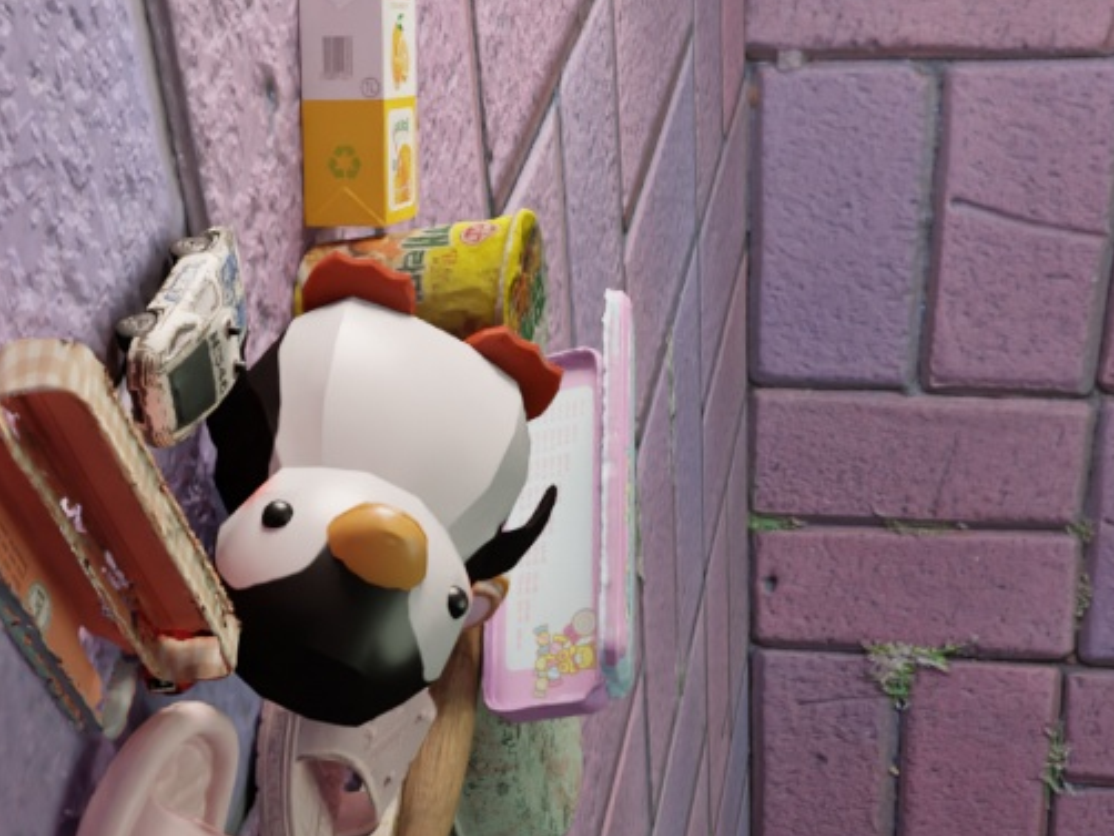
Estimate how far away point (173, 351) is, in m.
0.77
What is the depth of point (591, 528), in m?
1.06
